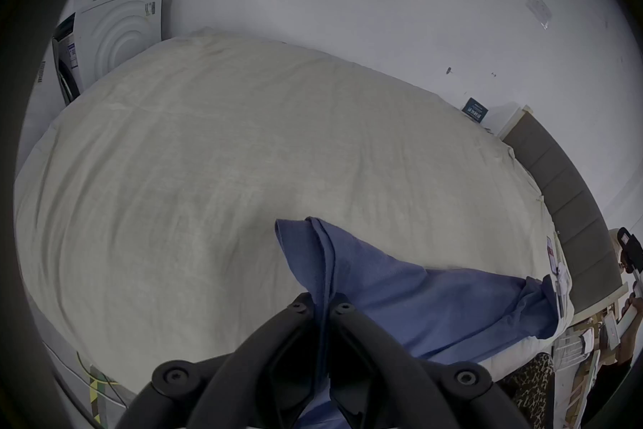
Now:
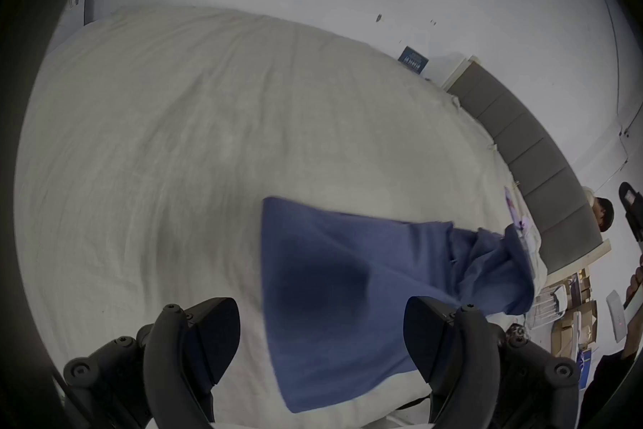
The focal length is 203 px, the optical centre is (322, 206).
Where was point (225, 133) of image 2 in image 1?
[399, 214]
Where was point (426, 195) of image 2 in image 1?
[497, 253]
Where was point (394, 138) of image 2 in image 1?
[479, 208]
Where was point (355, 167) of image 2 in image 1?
[463, 237]
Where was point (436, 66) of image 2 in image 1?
[494, 115]
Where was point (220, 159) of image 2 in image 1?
[403, 235]
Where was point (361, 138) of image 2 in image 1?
[463, 213]
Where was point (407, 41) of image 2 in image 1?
[471, 92]
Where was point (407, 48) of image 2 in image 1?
[471, 99]
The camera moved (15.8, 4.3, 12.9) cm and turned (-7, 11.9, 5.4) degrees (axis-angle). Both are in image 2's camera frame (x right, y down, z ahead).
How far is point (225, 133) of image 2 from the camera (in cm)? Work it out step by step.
Match in image 1: (399, 214)
Lens distortion: too large to triangulate
Depth ≈ 19.1 cm
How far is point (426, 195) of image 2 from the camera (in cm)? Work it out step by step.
Match in image 1: (497, 253)
Lens distortion: too large to triangulate
Depth ≈ 29.0 cm
